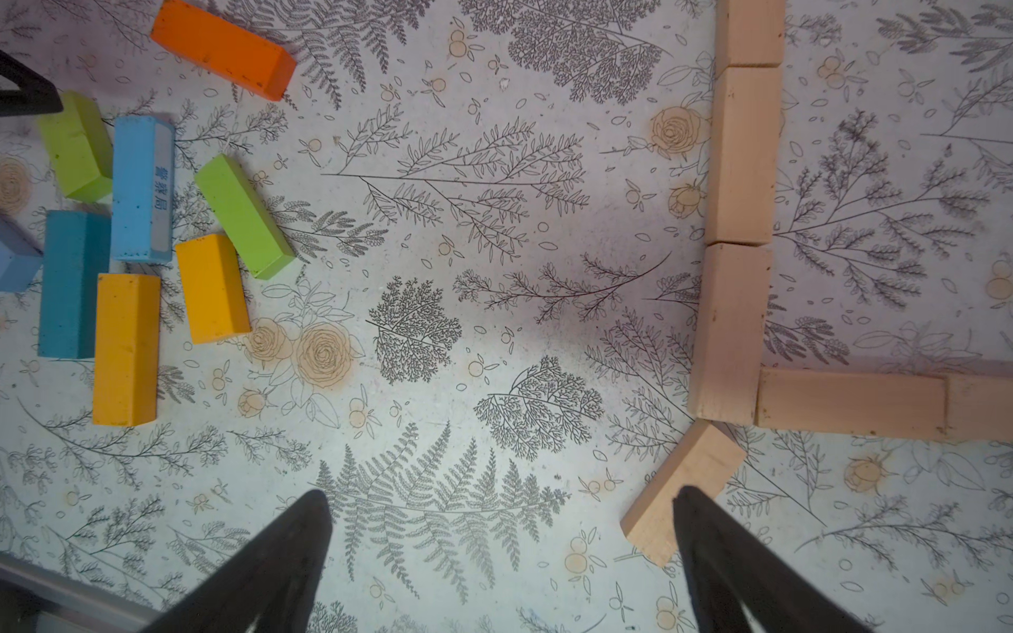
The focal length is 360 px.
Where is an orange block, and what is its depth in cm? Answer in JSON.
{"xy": [191, 34], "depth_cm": 22.8}
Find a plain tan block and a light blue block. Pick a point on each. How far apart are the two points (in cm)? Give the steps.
Plain tan block: at (705, 460), depth ≈ 19.3 cm
Light blue block: at (145, 137), depth ≈ 23.1 cm
Offset in the image plane ≈ 38.7 cm
Depth offset = 23.1 − 19.3 = 3.8 cm
Straight-line distance = √(offset in the image plane² + depth offset²) = √(38.7² + 3.8²) = 38.9 cm
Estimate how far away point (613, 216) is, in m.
0.21
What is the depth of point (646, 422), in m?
0.21
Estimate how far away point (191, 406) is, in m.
0.24
